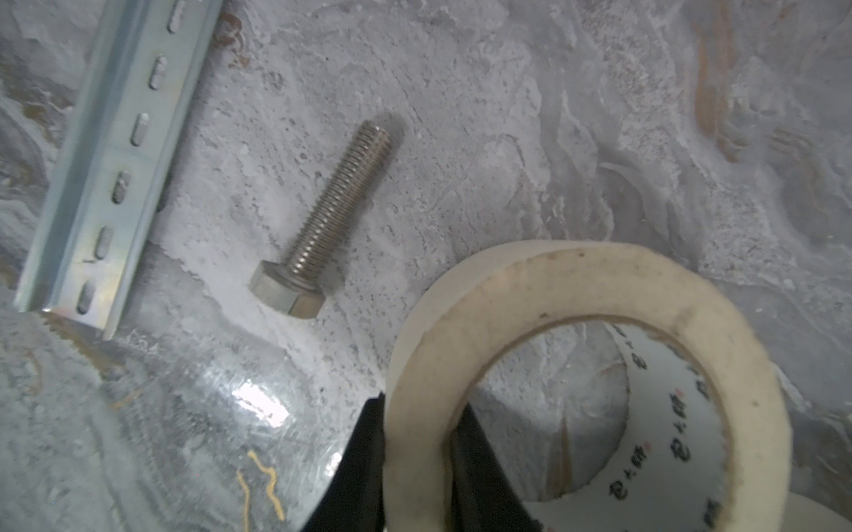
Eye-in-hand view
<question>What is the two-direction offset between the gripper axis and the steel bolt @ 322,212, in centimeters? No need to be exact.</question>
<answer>The gripper should go 3 centimeters left and 5 centimeters up.</answer>
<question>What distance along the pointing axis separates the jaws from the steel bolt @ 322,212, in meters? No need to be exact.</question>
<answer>Looks like 0.03 meters.</answer>
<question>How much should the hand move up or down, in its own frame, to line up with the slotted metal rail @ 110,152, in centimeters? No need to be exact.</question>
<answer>Move the gripper 7 centimeters up.</answer>
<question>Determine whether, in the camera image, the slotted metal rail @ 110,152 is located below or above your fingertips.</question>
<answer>In the camera image, the slotted metal rail @ 110,152 is above the fingertips.</answer>
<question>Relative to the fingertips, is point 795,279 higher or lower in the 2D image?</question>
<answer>In the 2D image, point 795,279 appears higher than the fingertips.</answer>
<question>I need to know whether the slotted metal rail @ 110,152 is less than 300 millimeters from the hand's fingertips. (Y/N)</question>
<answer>Y</answer>
